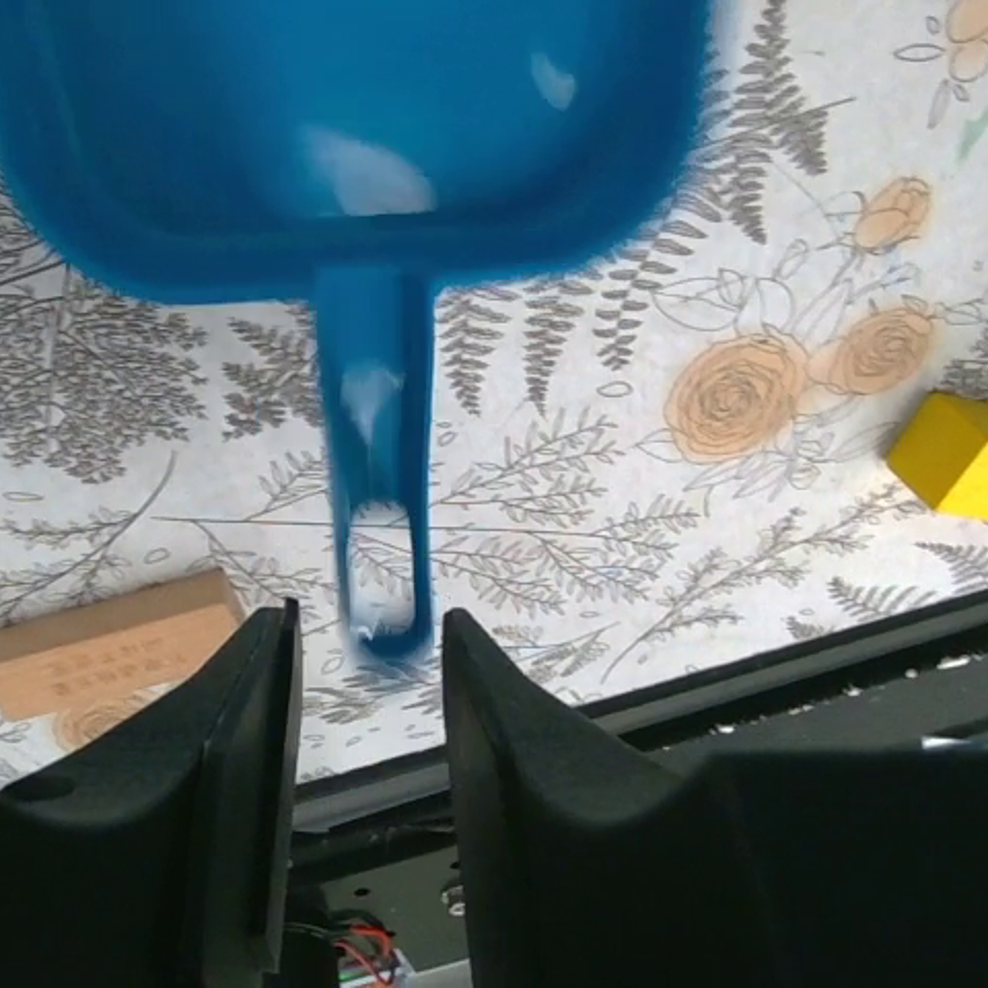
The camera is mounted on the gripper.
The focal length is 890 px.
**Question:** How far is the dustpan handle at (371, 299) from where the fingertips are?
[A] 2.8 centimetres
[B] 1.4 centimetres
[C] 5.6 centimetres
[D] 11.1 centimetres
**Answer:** C

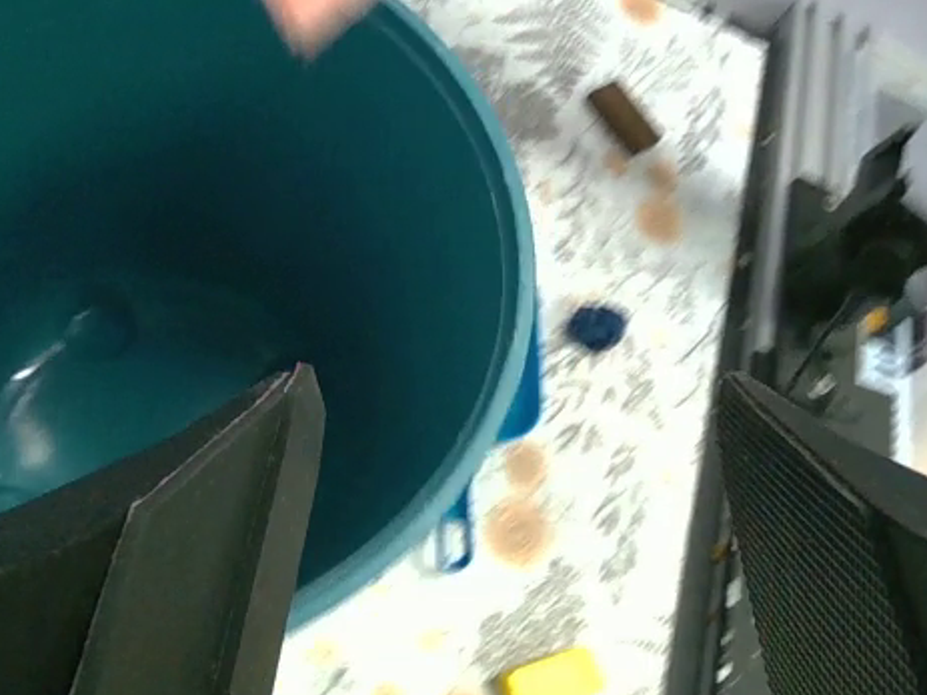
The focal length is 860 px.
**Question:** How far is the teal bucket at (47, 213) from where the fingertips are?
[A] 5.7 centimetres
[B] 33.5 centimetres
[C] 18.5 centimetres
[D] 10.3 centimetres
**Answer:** B

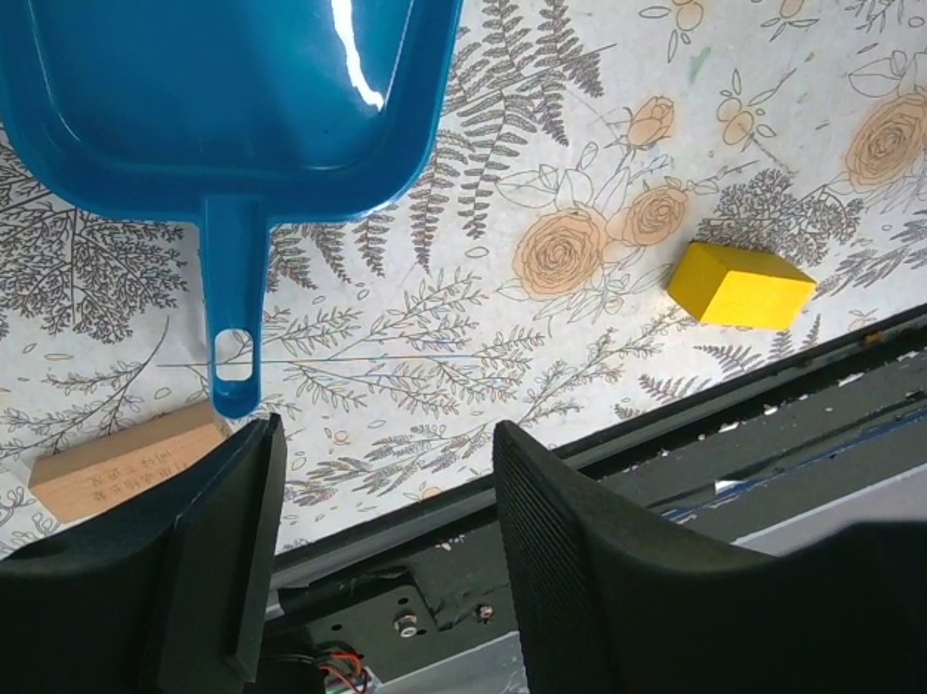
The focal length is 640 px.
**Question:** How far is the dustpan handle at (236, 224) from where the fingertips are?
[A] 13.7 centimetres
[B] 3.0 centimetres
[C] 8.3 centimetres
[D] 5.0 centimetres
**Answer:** C

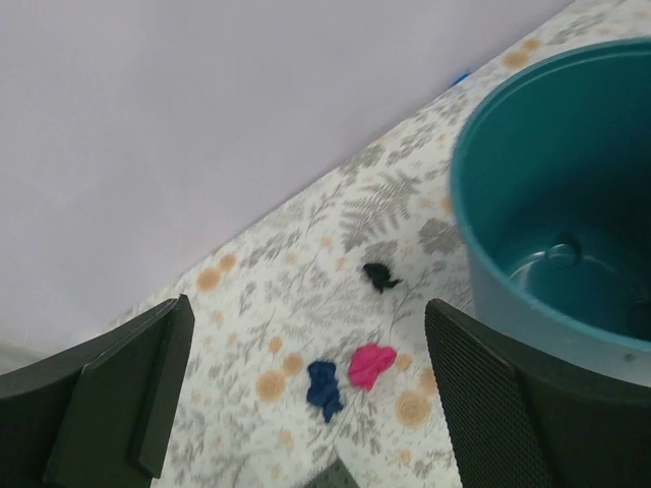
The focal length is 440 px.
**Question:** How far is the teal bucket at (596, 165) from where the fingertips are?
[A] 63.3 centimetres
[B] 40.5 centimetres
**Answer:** B

